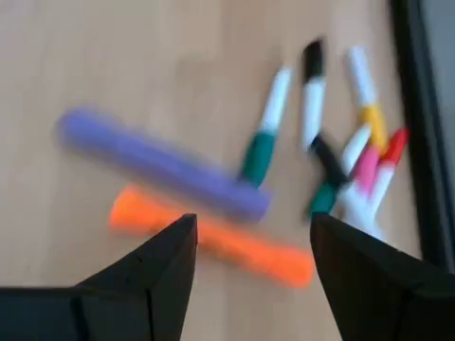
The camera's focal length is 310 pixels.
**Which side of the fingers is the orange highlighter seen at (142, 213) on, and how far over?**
left 5.3 centimetres

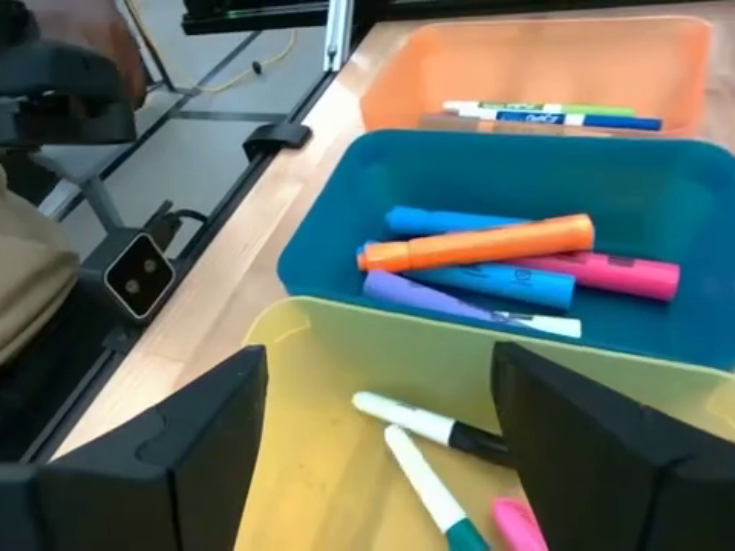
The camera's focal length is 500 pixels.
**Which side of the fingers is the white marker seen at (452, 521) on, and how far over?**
right 3.9 centimetres

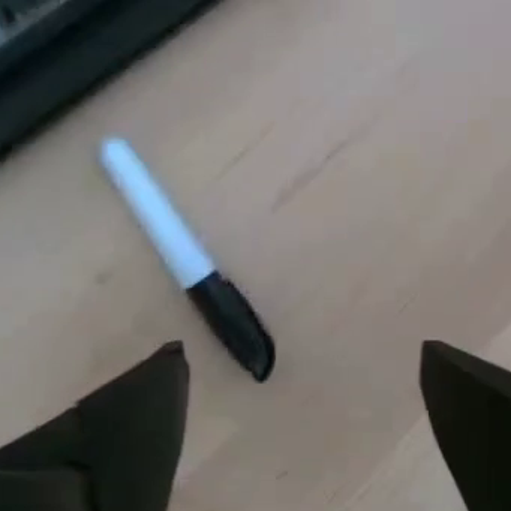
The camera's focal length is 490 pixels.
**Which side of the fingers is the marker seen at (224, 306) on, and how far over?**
left 2.0 centimetres

